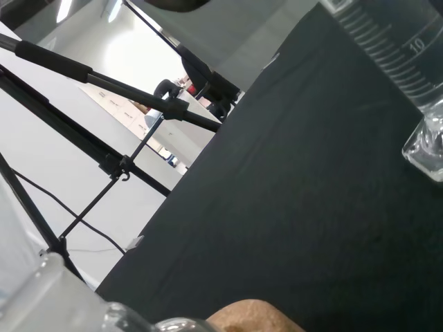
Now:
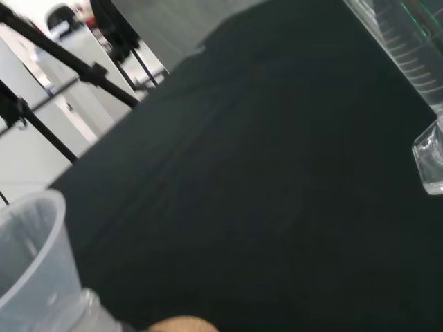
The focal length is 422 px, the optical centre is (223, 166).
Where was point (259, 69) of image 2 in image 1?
[334, 39]
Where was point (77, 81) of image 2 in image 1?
[163, 120]
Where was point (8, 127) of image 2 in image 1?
[113, 181]
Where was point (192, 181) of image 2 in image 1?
[270, 166]
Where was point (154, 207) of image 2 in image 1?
[233, 205]
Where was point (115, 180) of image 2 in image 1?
[200, 195]
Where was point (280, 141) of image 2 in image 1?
[363, 86]
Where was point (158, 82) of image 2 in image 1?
[239, 100]
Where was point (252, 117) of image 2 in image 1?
[330, 81]
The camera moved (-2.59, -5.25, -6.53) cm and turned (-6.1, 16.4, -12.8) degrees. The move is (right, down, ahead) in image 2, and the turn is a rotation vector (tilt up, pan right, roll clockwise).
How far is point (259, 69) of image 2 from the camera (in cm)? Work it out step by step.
In image 1: (334, 39)
Lens distortion: small
With the camera's turn undone = (334, 39) rotated by (6.1, -16.4, 12.8) degrees = (243, 10)
Parallax in y = 10 - 69 = -59 px
Pixels from centre = 10 - 166 = -156 px
Depth = (focal length * move down - pixels from centre * move ahead) / parallax = (422 * (-5.25) - (-156) * (-6.53)) / (-59) = (-2215.5 - 1018.68) / (-59) = -3234.18 / (-59) = 54.8 cm
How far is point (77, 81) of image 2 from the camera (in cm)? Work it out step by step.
In image 1: (163, 120)
Lens distortion: small
With the camera's turn undone = (163, 120) rotated by (6.1, -16.4, 12.8) degrees = (48, 40)
Parallax in y = 40 - 81 = -41 px
Pixels from centre = 40 - 166 = -126 px
Depth = (focal length * move down - pixels from centre * move ahead) / parallax = (422 * (-5.25) - (-126) * (-6.53)) / (-41) = (-2215.5 - 822.78) / (-41) = -3038.28 / (-41) = 74.1 cm
